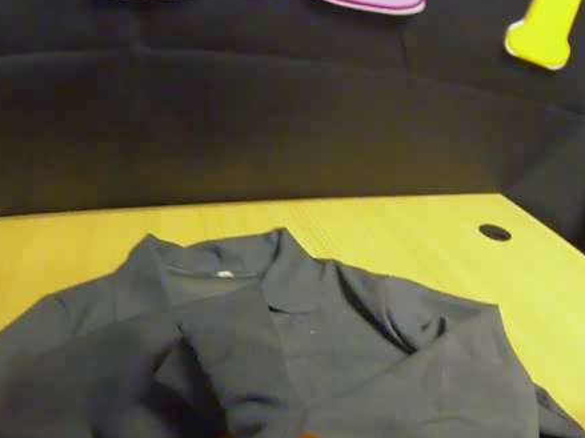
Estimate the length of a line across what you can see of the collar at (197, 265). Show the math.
Real span ≈ 21.5 cm
Edge pixels: (127, 263), (321, 271)
Span in pixels = √((321 - 127)² + (271 - 263)²) = 194 px
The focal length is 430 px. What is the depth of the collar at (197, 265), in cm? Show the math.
Depth = focal length × real span / span in pixels = 430 × 21.5 / 194 = 47.7 cm
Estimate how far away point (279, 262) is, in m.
0.468
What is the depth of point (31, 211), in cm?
53.0
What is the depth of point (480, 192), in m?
0.688
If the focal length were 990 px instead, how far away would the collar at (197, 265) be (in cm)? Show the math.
Depth = focal length × real span / span in pixels = 990 × 21.5 / 194 = 109.7 cm
